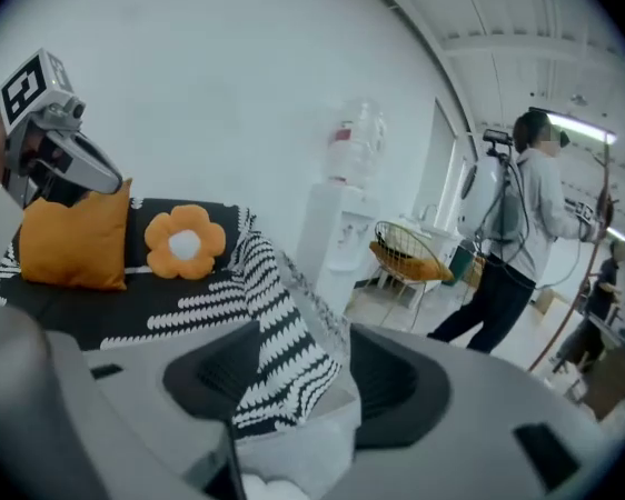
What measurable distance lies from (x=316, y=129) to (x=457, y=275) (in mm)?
2888

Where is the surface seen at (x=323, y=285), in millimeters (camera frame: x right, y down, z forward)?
(57, 188, 893)

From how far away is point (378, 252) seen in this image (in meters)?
1.122

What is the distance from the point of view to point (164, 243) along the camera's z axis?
50.0cm

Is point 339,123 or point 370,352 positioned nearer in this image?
point 370,352

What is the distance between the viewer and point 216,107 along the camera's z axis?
1.697 feet

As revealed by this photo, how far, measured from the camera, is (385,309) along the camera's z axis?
4.625 ft

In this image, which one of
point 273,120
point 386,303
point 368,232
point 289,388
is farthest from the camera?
point 386,303

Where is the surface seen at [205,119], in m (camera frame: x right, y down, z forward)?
(-0.447, -0.549, 0.518)

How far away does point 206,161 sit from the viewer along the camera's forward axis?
598mm

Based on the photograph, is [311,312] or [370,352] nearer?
[370,352]

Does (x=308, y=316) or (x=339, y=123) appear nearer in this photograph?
(x=308, y=316)

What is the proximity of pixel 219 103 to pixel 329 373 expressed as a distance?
3.454 feet

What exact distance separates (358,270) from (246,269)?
0.657m

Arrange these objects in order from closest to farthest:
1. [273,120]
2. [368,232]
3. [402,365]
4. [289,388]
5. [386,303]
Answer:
1. [402,365]
2. [289,388]
3. [273,120]
4. [368,232]
5. [386,303]

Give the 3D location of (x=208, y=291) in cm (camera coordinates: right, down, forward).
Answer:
(-36.5, 15.0, 52.8)

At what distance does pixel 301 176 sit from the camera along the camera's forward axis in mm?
867

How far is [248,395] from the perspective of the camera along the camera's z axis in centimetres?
29.5

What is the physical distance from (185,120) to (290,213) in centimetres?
68.4

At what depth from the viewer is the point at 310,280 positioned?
91.9cm

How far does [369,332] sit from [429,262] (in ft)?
3.243

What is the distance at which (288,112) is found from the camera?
686 mm

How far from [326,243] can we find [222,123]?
728 mm
